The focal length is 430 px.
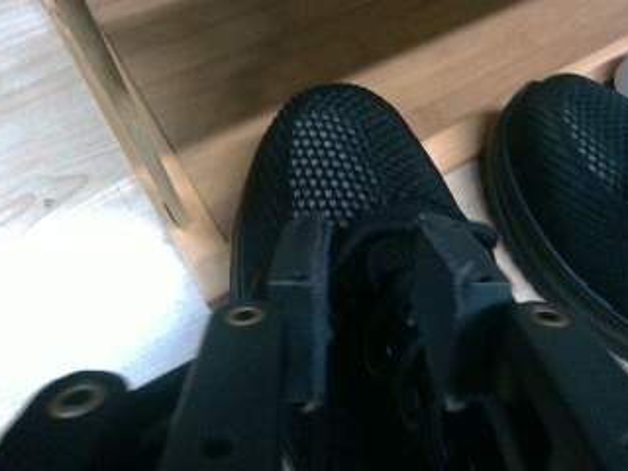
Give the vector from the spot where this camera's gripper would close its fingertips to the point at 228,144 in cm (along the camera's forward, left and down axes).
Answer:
(10.8, 5.8, -5.3)

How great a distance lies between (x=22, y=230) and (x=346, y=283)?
0.517ft

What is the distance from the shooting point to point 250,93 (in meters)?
0.23

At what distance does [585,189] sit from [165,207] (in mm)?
185

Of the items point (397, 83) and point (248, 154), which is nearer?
point (248, 154)

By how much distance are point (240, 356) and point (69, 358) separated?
0.15 m

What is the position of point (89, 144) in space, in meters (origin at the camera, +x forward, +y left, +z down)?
(0.218, 0.113, -0.046)

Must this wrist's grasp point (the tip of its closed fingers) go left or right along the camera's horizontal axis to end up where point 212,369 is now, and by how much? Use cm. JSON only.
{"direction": "left", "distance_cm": 2.9}

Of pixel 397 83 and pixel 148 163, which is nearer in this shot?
pixel 148 163

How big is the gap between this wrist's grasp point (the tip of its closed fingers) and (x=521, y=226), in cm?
12.4

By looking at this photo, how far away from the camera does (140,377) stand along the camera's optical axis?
17.8 cm

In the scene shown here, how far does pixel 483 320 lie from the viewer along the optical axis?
7.8 cm

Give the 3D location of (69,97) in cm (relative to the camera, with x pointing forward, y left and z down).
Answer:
(22.7, 12.8, -7.3)

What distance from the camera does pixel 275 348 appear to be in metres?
0.07

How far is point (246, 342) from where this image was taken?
0.07 m

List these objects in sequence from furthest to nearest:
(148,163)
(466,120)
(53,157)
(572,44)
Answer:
(572,44) → (466,120) → (53,157) → (148,163)

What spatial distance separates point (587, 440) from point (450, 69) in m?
0.24

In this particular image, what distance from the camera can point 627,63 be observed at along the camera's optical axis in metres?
0.24

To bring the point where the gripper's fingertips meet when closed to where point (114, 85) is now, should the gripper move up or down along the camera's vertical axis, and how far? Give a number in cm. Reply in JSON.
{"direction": "up", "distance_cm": 4.5}

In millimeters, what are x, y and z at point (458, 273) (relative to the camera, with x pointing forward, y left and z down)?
(80, -27, 7)

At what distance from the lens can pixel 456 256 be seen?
86 millimetres

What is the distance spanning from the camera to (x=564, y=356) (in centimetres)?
6.1

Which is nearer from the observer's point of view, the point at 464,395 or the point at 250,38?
the point at 464,395

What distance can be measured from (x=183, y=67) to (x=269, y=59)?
4.8 cm

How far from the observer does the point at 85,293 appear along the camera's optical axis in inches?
7.47

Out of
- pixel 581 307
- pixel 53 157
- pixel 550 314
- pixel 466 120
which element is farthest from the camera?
pixel 466 120

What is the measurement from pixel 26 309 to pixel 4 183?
0.07 meters
